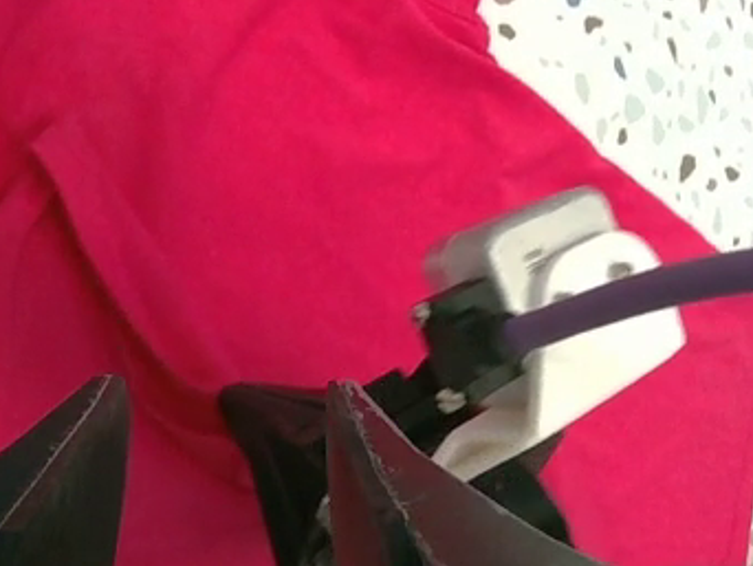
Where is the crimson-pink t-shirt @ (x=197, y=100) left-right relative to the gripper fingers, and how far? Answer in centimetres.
left 2.1 centimetres

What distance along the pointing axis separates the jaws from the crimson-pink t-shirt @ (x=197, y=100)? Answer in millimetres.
approximately 198 millimetres

